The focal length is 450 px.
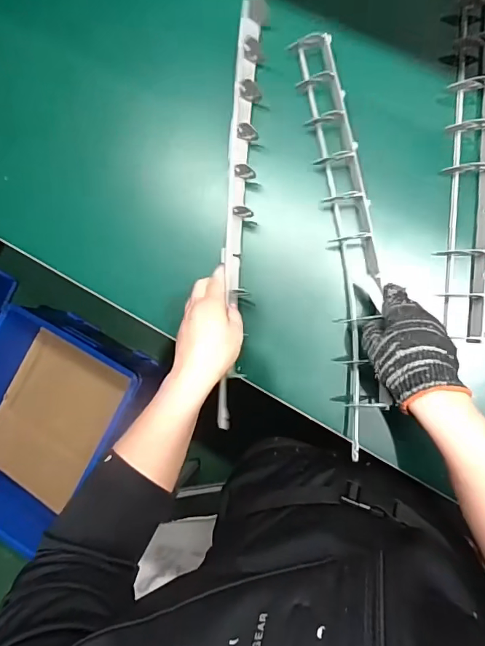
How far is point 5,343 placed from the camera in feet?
4.14

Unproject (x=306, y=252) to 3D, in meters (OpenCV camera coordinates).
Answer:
(0.078, -0.085, 0.538)

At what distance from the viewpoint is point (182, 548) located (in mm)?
723

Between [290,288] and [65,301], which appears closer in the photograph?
[290,288]

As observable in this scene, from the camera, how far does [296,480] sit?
0.49m

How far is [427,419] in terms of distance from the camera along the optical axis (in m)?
0.39

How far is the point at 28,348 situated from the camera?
4.397 feet

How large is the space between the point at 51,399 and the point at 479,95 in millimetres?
1384

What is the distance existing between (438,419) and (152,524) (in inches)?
10.70

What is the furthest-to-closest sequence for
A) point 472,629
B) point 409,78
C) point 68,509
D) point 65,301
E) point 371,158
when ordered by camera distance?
point 65,301
point 371,158
point 409,78
point 68,509
point 472,629

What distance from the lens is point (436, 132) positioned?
20.20 inches

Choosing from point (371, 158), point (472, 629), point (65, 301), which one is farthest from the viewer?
point (65, 301)

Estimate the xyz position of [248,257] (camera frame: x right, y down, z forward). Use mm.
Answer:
(8, -79, 534)

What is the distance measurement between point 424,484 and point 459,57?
1.565ft

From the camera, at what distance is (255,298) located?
535 millimetres

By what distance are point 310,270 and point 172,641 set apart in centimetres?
39.8

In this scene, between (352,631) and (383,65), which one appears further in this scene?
(383,65)

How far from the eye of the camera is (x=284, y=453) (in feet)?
1.89

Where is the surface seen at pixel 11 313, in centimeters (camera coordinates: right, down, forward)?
(-62.8, -2.6, 122.9)

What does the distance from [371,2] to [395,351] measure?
1.791 feet

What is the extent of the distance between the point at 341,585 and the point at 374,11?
0.73m

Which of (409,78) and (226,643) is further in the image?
(409,78)

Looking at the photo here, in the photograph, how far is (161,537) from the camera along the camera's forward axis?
712mm
